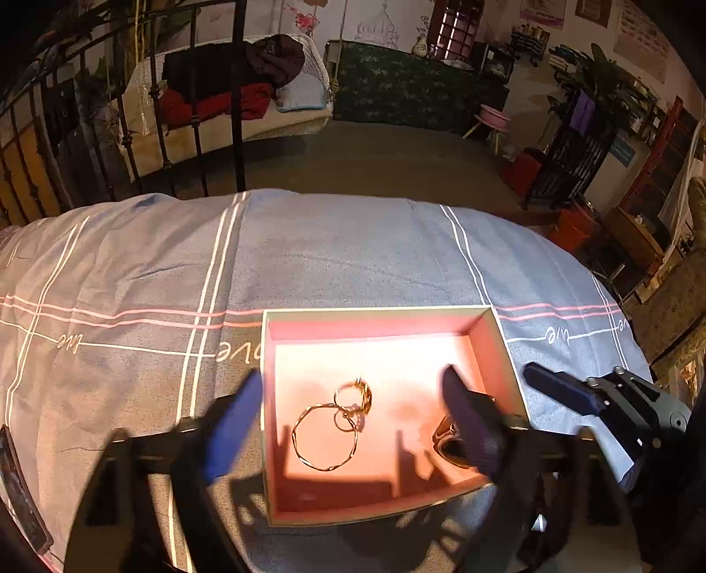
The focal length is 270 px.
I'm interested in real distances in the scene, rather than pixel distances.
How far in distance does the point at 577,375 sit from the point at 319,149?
178.1 centimetres

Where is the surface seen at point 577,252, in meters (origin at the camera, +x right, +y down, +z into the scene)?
(1.775, -0.352, 1.571)

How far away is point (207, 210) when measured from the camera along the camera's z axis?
0.325m

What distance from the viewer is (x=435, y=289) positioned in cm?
30.0

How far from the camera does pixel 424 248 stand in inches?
13.30

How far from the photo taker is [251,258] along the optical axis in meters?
0.288

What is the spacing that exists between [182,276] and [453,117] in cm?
286.3

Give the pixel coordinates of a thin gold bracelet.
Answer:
[324, 437]

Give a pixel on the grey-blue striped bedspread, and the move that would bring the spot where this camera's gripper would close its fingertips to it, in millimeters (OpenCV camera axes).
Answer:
(309, 256), offset (-49, -81, 171)

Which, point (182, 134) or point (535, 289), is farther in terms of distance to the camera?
point (182, 134)

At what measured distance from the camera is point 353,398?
0.705 ft

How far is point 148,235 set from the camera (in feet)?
0.964

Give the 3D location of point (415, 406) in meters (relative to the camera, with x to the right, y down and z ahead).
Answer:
(0.055, 0.094, 0.218)

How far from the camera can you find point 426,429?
0.206 metres

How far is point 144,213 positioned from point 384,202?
1.254ft

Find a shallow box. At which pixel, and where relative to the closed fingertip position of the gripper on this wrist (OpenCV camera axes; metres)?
[379,315], offset (0.022, -0.020, 0.088)

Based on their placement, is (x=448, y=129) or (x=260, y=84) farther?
(x=448, y=129)

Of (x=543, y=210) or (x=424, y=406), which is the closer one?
(x=424, y=406)

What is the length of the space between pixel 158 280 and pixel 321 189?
1.177 m

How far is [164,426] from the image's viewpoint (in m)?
0.174
